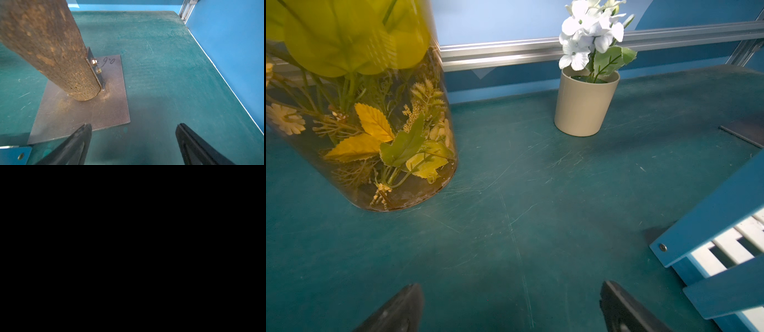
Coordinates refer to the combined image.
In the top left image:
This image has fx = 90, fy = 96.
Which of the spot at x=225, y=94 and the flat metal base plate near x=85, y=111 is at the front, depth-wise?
The flat metal base plate near x=85, y=111.
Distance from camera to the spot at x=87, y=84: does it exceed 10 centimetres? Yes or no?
Yes.
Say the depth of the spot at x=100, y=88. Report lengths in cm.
About 18.0 centimetres.
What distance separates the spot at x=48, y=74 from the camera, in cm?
About 10.4 centimetres.
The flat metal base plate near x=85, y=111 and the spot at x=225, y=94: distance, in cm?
About 28.6 centimetres.
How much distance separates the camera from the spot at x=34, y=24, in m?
About 0.067 metres.
